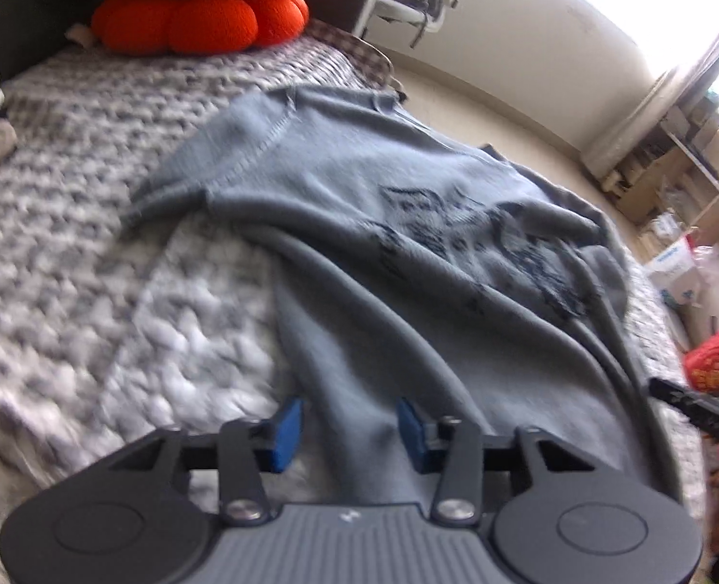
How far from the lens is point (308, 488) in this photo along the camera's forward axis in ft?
0.429

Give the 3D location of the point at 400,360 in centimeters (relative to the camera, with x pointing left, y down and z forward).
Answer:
(-1.9, 3.2, 16.8)

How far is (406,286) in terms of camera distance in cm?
20.9

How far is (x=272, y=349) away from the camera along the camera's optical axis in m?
0.171

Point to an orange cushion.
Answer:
(199,22)

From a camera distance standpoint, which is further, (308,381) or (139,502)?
(308,381)

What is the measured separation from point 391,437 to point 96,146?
0.332 metres

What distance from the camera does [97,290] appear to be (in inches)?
6.77

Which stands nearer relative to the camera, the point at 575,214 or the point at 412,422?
the point at 412,422

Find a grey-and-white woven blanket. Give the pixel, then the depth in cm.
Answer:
(88, 249), 18.6 cm

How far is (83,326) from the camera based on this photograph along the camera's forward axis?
0.156 m

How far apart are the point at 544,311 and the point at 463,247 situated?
8.1cm

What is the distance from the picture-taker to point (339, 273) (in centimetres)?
19.3

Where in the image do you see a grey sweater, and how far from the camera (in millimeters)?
[401, 211], 261 millimeters

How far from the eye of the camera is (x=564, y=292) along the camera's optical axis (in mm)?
294

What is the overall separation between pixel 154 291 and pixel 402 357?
13.4 cm

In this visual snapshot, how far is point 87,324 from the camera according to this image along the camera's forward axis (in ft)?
0.518

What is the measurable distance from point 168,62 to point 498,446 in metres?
0.529

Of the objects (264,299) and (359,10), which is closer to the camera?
(264,299)

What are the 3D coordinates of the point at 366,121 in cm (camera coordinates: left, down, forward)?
(-0.7, -16.7, 32.7)
